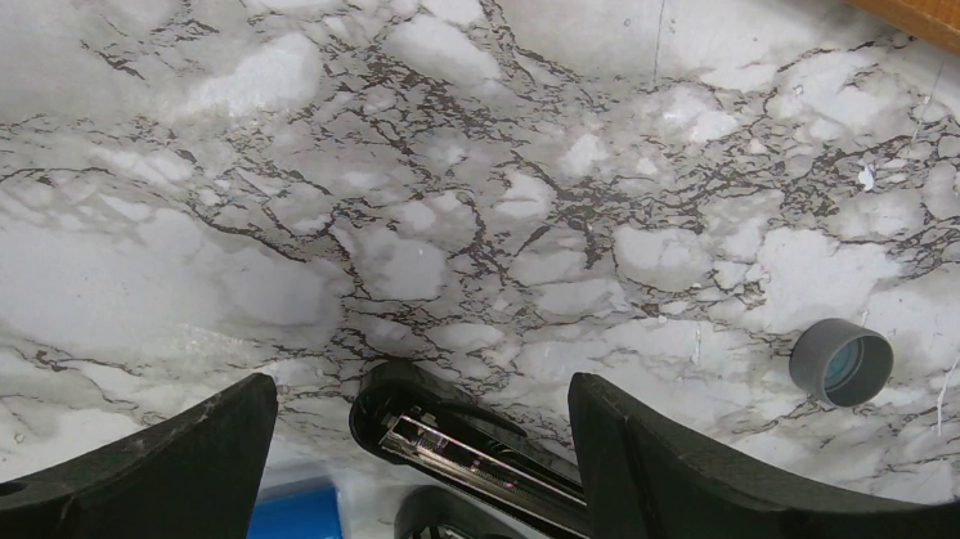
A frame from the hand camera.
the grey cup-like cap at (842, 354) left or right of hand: right
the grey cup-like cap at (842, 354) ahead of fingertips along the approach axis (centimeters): 4.9
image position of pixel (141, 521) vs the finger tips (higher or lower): lower
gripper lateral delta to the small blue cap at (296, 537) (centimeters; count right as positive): -4.4
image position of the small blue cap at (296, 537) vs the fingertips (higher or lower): lower
